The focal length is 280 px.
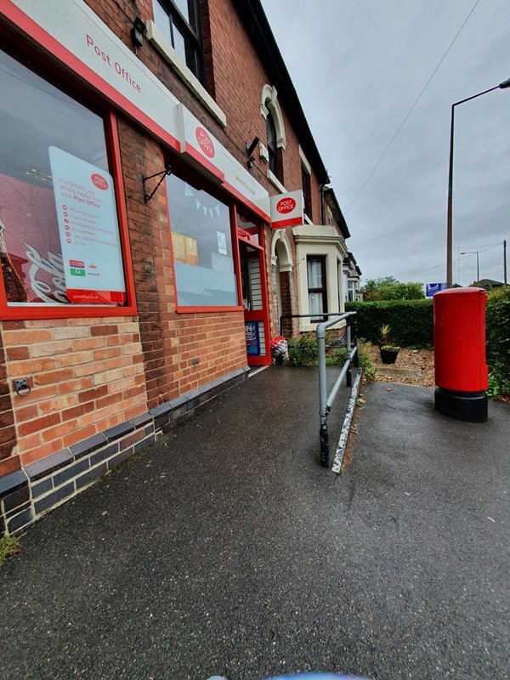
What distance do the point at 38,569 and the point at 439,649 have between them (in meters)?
1.83

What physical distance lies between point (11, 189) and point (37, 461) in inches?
69.7

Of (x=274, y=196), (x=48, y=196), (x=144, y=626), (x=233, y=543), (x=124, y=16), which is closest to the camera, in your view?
(x=144, y=626)

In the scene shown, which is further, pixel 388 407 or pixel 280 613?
pixel 388 407

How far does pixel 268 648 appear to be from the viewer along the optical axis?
1.08 metres

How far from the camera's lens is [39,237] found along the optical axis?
6.49ft

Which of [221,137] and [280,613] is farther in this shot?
[221,137]

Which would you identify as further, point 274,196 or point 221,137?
point 274,196

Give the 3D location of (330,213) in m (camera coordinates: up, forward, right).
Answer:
(6.51, 14.64, 3.88)

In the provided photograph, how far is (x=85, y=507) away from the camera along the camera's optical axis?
74.4 inches

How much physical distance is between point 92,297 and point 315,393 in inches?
118

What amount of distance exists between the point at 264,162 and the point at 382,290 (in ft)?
94.5

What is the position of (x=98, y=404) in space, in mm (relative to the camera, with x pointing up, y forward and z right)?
(-518, 2291, -1265)

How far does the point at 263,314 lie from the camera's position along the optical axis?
6031 mm

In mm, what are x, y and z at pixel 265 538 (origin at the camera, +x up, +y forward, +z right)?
(-1111, 1590, 59)

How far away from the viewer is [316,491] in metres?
1.96

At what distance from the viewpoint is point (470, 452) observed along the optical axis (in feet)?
8.18

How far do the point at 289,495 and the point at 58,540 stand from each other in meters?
1.40

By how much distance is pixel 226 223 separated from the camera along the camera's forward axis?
457cm

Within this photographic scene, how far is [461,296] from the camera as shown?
3.09 m

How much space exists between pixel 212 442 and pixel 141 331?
1.27m

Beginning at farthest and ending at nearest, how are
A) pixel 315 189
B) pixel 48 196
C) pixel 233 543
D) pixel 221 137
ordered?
pixel 315 189 → pixel 221 137 → pixel 48 196 → pixel 233 543

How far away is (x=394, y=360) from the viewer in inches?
288
